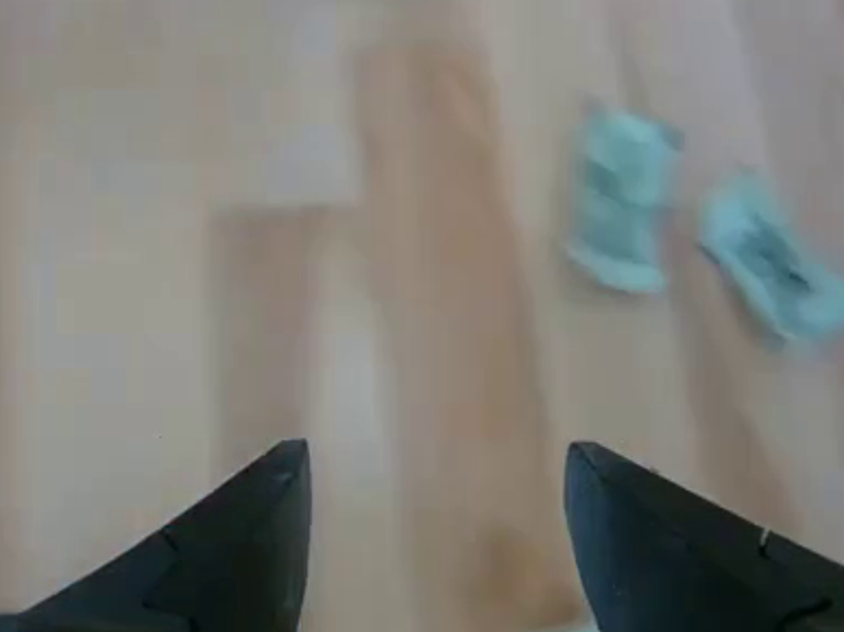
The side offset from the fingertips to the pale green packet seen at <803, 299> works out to 115 millimeters to the right.
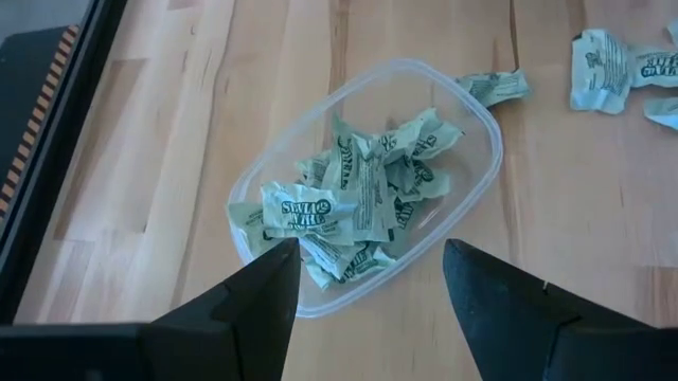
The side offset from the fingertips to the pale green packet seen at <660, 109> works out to 171 millimeters to the right.
